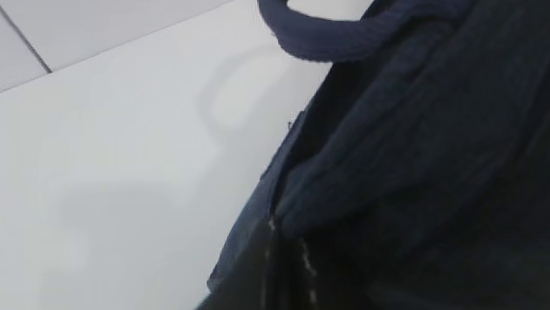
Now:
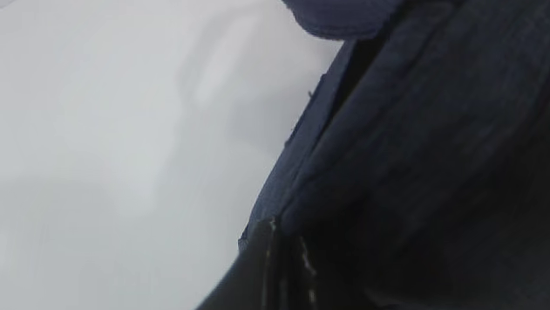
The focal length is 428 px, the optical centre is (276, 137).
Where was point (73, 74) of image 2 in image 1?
[187, 104]
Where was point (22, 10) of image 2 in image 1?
[155, 42]
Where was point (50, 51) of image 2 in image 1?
[171, 80]
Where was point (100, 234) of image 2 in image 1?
[183, 252]
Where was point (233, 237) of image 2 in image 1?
hidden
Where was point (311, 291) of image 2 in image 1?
on the gripper
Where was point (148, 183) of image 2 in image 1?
[233, 215]
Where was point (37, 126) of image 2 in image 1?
[149, 144]
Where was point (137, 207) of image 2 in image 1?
[219, 235]
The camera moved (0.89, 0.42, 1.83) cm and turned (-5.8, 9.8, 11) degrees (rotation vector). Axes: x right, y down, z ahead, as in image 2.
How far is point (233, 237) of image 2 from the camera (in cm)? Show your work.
Match in image 1: hidden, so can't triangulate
Depth ≈ 23.3 cm
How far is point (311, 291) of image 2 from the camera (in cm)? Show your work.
Match in image 1: it moves with the camera, so can't triangulate
Depth ≈ 9.0 cm
